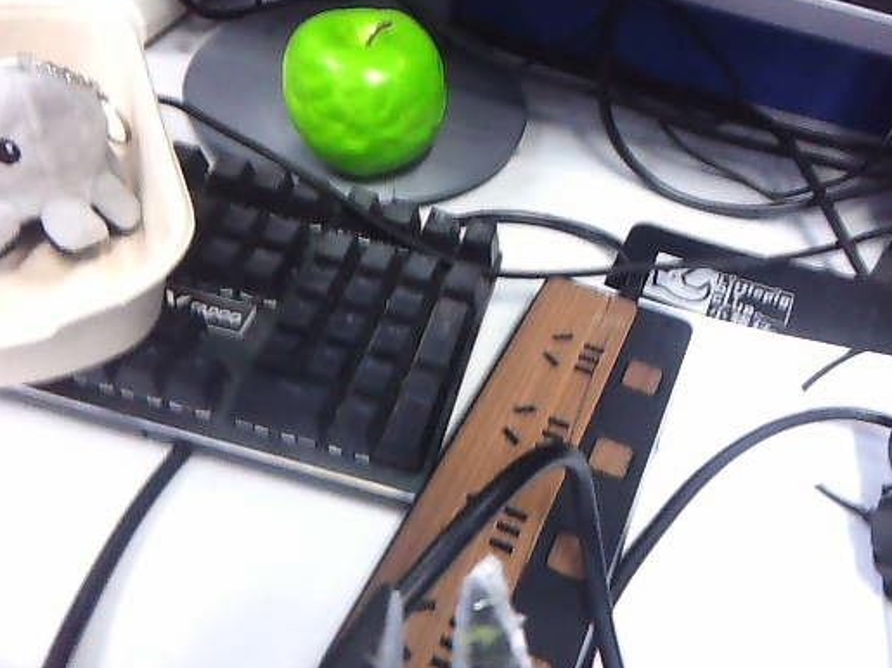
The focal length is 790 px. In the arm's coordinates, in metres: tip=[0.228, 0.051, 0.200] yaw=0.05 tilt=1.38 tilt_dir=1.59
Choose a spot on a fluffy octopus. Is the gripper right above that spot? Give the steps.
Fluffy octopus: at (30, 154)
Spot straight below the gripper: below the image
Gap right in the image: about -0.155 m
Gap up in the image: about 0.195 m
Image right, in the arm's axes = (cos(yaw), sin(yaw)) = (cos(0.05), sin(0.05)) = (0.999, 0.050)
Image up, in the arm's axes = (-sin(yaw), cos(yaw)) = (-0.050, 0.999)
Move = gap right * image right + gap up * image up = -0.155 * (0.999, 0.050) + 0.195 * (-0.050, 0.999) = (-0.165, 0.187) m
New position = tip + move = (0.228, 0.051) + (-0.165, 0.187) = (0.063, 0.238) m
Length of the move = sqrt((-0.165)^2 + 0.187^2) = 0.249 m
Lined up (within 0.02 m)? 0.249 >= 0.02, so no
